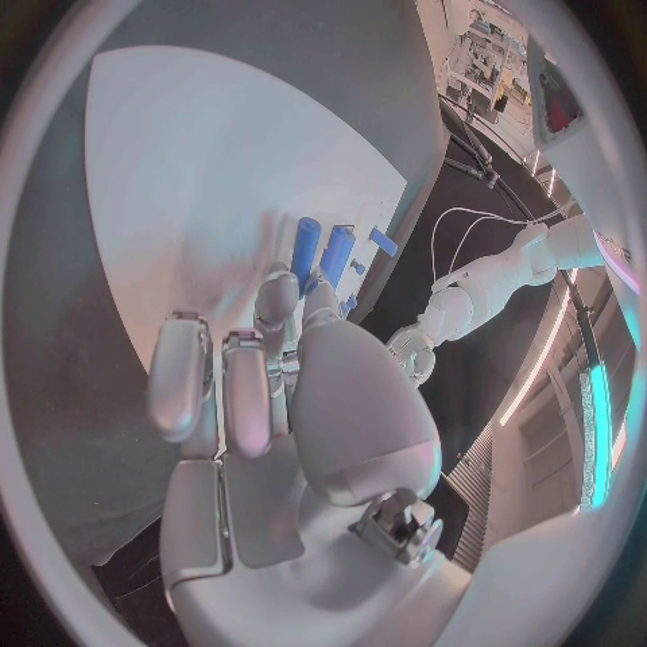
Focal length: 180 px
Along the viewing direction, how far away is point (473, 365)?
1) 354 mm 2) 170 mm 3) 737 mm
3
Give me the range from the camera to the board at (204, 177).
1) 65 mm 2) 125 mm
1
What is the distance between the camera and point (359, 202)?
1) 334 mm 2) 189 mm
2
depth of point (355, 167)
1) 150 mm 2) 93 mm
1
depth from camera for point (472, 318)
1) 156 mm 2) 315 mm
2
I need the actual distance from the board at (204, 177) to point (472, 318), not the on-screen one.
1) 469 mm 2) 322 mm
1
